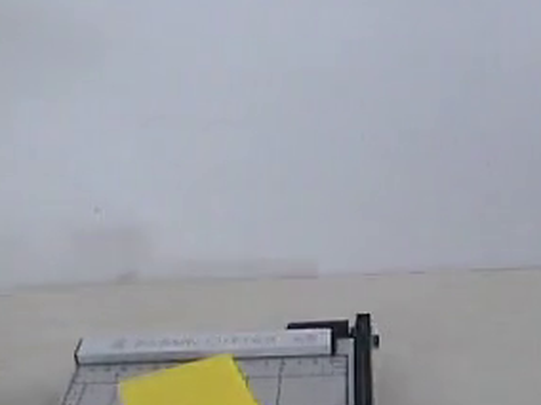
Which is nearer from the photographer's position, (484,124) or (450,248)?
(484,124)

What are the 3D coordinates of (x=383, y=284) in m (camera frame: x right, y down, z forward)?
(0.086, 0.062, 0.710)

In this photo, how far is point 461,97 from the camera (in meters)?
0.64

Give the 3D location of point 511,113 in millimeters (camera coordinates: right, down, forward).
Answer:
(164, -61, 646)

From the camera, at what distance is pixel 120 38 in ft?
2.12

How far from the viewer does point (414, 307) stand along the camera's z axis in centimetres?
67.9

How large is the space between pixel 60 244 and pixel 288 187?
0.629 feet

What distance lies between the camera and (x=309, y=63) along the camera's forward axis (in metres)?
0.64

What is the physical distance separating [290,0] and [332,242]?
18.9cm

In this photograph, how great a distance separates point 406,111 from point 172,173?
17.8 centimetres

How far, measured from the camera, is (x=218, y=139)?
0.68 m

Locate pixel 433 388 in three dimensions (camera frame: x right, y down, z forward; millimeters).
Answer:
(103, 118, 592)

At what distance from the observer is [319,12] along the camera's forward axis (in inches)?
24.55

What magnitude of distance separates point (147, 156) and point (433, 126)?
0.682 feet

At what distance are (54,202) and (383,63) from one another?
0.898ft

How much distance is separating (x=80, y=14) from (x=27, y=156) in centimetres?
12.4

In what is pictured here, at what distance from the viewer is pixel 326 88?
650 mm

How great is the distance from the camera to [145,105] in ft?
2.20

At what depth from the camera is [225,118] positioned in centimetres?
67.0

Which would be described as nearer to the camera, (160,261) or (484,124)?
(484,124)

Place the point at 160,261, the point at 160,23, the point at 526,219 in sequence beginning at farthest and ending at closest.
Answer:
the point at 160,261
the point at 526,219
the point at 160,23

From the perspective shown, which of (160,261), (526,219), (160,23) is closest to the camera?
(160,23)

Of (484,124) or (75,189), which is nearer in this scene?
(484,124)
